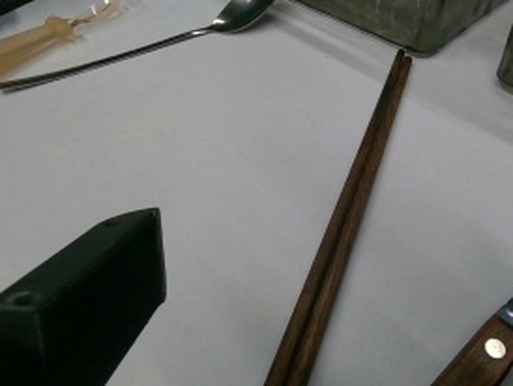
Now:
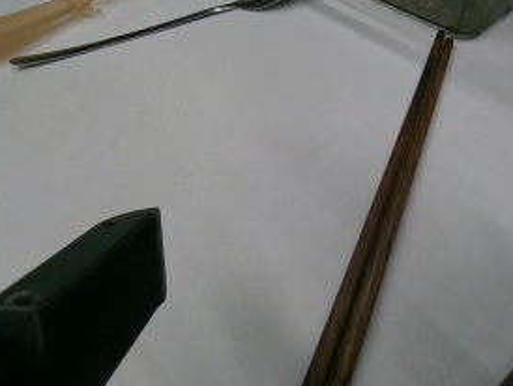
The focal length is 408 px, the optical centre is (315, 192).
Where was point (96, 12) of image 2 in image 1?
[78, 37]
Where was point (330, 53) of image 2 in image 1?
[298, 72]
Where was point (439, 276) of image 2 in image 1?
[393, 275]
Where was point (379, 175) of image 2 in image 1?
[341, 184]
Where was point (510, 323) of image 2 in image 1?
[456, 315]
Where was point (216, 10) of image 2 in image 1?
[193, 33]
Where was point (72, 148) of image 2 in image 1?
[54, 167]
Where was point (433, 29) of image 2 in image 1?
[393, 48]
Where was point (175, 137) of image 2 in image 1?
[152, 155]
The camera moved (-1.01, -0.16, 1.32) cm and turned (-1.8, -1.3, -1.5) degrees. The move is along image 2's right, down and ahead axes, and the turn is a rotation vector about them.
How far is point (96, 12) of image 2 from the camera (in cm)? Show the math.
In image 1: (78, 37)
Lens distortion: small
Corrected for the turn = (78, 37) rotated by (1.8, 1.3, 1.5) degrees = (92, 18)
Shift in y = 18 - 12 = 6 px, too small to triangulate
Depth by eye ≈ 26.6 cm
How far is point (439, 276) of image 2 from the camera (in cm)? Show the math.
In image 1: (393, 275)
Lens distortion: small
Corrected for the turn = (393, 275) rotated by (1.8, 1.3, 1.5) degrees = (400, 264)
Shift in x = 400 - 439 = -39 px
Pixels from centre = 400 - 315 = 85 px
Depth = (focal length × move right - pixels from centre × move ahead) / shift = (408 × (-1.01) - 85 × 1.32) / (-39) = (-412.08 - 112.2) / (-39) = -524.28 / (-39) = 13.4 cm
